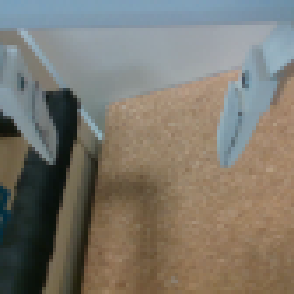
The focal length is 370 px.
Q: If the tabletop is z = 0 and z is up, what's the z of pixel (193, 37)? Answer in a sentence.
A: Measured up from the tabletop, pixel (193, 37) is at 0.059m.
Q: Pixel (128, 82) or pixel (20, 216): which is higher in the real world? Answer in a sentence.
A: Of pixel (128, 82) and pixel (20, 216), pixel (20, 216) is higher.
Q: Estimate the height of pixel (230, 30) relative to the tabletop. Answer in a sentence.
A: Relative to the tabletop, the height of pixel (230, 30) is 0.053m.
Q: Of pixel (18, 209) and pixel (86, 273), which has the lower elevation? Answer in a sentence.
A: Of pixel (18, 209) and pixel (86, 273), pixel (86, 273) is lower.
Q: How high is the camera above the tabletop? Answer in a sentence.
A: The camera is 0.313m above the tabletop.
